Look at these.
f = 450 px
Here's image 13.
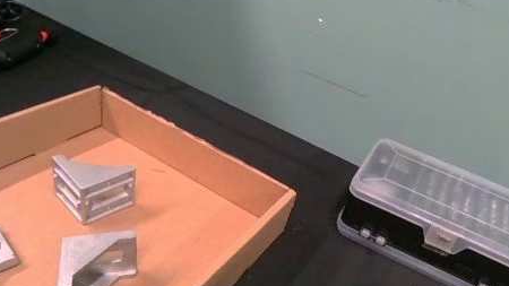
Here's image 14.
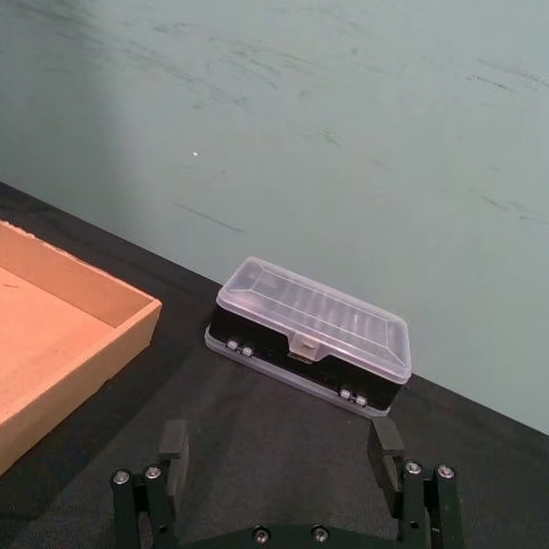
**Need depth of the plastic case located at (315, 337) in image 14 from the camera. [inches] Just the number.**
13.1

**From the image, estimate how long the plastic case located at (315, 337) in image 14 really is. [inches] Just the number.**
5.9

